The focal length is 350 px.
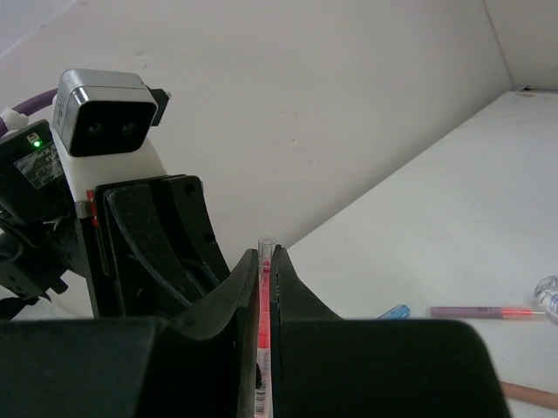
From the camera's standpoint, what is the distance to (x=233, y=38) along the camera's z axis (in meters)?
0.588

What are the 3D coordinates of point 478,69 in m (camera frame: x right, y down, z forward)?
(0.411, -0.296, 0.709)

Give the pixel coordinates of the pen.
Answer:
(264,331)

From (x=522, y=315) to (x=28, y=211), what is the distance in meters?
0.452

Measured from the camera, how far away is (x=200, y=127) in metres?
0.625

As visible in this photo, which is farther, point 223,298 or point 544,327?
point 544,327

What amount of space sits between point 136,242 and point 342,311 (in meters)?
0.389

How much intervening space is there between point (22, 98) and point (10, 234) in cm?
41.2

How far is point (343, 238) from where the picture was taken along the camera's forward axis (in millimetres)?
640

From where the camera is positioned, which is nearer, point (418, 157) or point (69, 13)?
point (69, 13)

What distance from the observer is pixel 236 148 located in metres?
0.653

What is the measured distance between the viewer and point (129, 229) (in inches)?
7.04

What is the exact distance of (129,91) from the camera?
7.19 inches

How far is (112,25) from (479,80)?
0.710 metres

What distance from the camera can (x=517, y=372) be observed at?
0.321 metres

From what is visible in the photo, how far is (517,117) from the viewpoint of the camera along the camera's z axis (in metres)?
0.618

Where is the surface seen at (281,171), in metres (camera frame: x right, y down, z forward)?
(0.001, -0.080, 0.688)

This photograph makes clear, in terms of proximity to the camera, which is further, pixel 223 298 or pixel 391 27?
pixel 391 27
